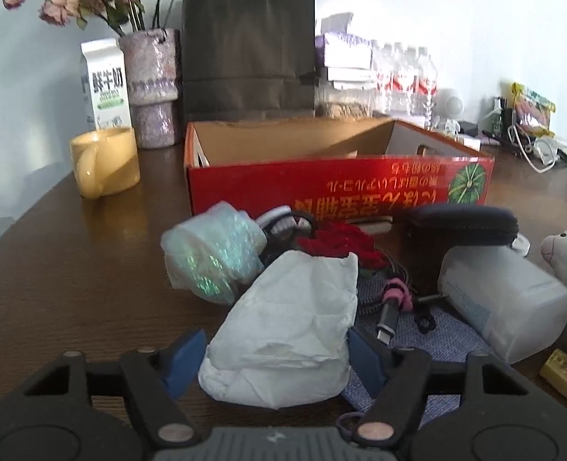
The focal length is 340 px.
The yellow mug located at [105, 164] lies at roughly 39.0 cm from the camera.
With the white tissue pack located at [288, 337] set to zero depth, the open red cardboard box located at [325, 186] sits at 15.3 cm.
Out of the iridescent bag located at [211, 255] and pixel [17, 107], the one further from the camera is pixel [17, 107].
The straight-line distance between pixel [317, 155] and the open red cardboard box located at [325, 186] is 23.9 cm.
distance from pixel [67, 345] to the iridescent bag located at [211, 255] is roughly 11.6 cm
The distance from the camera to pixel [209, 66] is 58.8 cm.
